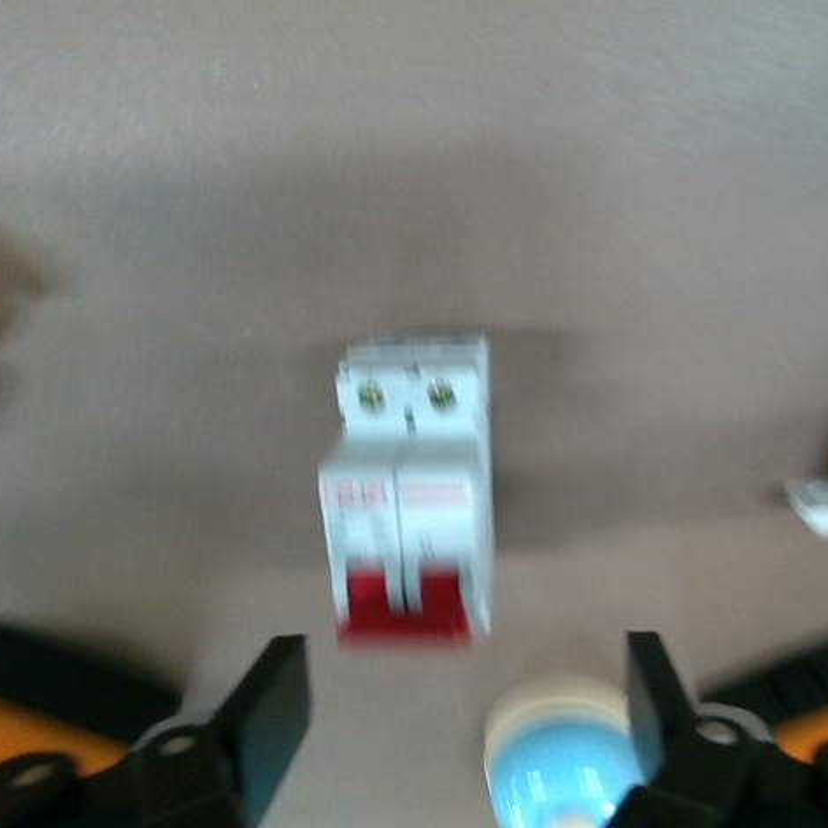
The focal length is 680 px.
The lateral shift required before the jaws line up with the breaker is 1.3 cm left.
In the tool frame, the up-or-down offset from the tool line to the breaker is 4.6 cm up.
